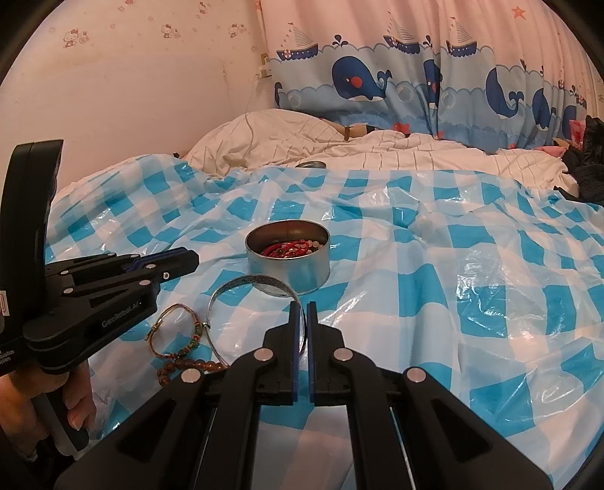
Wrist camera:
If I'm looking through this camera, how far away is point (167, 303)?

Point (167, 303) sits about 10.3 in away.

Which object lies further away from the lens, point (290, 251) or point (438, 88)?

Point (438, 88) is more distant.

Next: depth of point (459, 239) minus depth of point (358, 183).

My estimate is -12.6 in.

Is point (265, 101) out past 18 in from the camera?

yes

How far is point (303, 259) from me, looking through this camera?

The camera is 9.1 in from point (303, 259).

